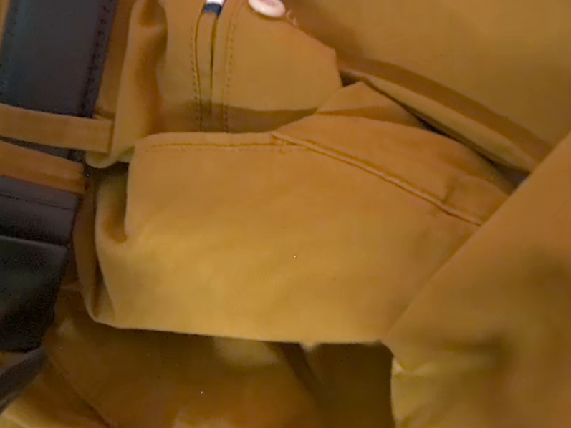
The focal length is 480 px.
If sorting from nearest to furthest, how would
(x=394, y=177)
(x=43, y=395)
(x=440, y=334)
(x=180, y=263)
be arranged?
(x=440, y=334)
(x=394, y=177)
(x=180, y=263)
(x=43, y=395)

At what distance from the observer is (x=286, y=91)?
0.195 meters

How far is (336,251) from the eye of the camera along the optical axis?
6.33 inches

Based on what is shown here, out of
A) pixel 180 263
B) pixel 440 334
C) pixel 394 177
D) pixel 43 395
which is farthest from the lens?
pixel 43 395

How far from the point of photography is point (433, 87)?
0.626 feet

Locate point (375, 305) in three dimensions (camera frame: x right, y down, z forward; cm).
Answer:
(3.0, 2.8, 15.7)

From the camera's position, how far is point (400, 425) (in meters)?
0.146

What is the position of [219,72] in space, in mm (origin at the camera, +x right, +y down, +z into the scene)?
(-26, -54, 203)

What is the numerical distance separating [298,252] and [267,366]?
0.055 m

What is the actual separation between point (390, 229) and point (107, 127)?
0.401 feet

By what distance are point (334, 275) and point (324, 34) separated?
0.111m

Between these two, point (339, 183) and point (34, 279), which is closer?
point (339, 183)

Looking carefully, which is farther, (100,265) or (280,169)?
(100,265)

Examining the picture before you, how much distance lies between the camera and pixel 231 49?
0.200 meters

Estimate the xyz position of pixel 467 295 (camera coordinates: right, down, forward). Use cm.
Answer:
(5.2, 2.2, 13.2)

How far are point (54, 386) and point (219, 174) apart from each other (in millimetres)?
110

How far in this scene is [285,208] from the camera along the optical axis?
6.57 inches

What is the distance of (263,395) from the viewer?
18.5 centimetres

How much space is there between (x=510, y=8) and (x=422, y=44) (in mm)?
35

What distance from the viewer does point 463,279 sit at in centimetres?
13.2

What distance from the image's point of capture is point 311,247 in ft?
0.535

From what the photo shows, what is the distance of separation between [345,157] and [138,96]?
0.094m

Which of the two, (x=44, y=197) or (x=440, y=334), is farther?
(x=44, y=197)
